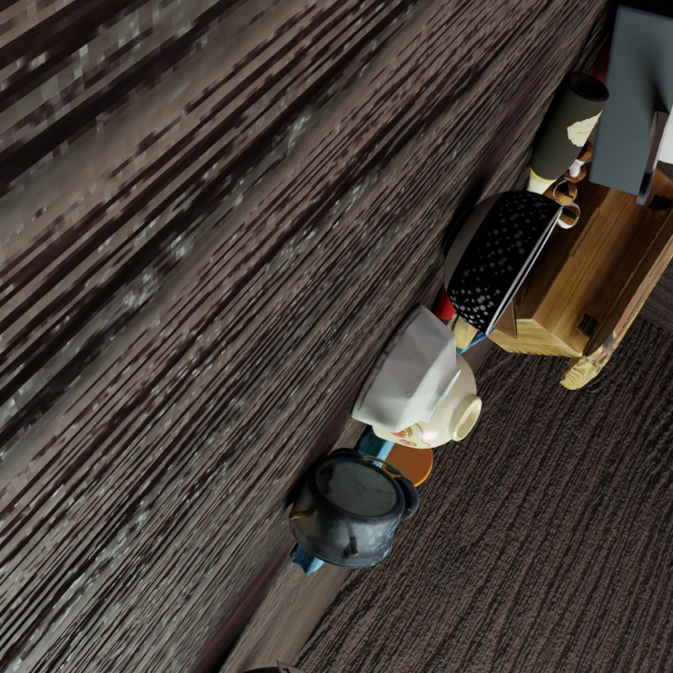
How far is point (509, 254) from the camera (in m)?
0.660
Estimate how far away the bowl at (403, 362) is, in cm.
74.6
